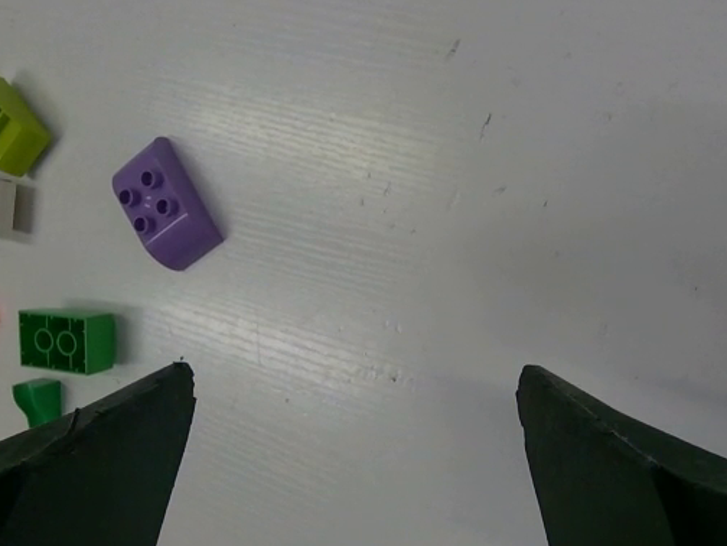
Tell me the sideways distance I'd have to cover to line up with the green brick at pixel (59, 338).
Answer:
Left 16.5 centimetres
If the gripper moves 20 centimetres in the direction it points, is it still short of the purple brick at pixel (165, 208), or not? Return a boolean.
Answer:
False
Estimate depth: the green brick at pixel (59, 338).
Answer:
30.5 centimetres
The purple brick at pixel (165, 208), left or right of the fingertips, and how much?
Answer:
Left 9.8 centimetres
